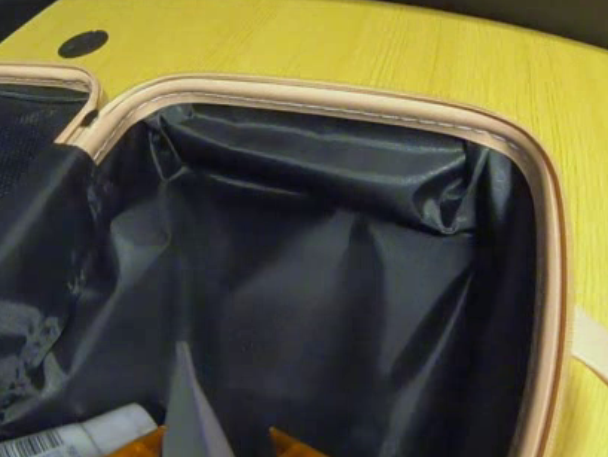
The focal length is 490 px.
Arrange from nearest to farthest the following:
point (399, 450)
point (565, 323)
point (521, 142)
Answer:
point (565, 323) → point (399, 450) → point (521, 142)

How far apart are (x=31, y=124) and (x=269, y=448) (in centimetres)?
24.3

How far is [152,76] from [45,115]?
129 mm

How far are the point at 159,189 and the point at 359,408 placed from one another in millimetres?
176

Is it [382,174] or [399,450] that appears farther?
[382,174]

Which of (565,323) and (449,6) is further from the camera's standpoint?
(449,6)

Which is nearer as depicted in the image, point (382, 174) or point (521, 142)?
point (521, 142)

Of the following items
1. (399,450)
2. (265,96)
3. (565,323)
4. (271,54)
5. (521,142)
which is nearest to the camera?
(565,323)

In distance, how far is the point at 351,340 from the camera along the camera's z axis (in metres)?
0.217

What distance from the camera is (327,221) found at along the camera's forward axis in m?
0.257

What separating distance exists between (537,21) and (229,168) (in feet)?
1.102

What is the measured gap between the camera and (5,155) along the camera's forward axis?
234 mm

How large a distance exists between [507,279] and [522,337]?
3.8 centimetres

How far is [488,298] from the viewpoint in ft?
0.672

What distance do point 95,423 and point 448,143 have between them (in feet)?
0.684

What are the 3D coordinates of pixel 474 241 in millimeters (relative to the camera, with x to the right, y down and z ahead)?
(90, 8, 240)

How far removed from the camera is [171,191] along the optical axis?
10.71 inches

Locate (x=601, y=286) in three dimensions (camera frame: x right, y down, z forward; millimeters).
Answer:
(178, 38, 241)

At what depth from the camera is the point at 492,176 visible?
220 millimetres

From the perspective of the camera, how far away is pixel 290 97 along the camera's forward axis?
0.752 ft

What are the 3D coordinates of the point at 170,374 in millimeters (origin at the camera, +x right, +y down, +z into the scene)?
(-59, 77, 205)

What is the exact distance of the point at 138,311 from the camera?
0.745ft

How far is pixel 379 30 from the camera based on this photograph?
15.35 inches
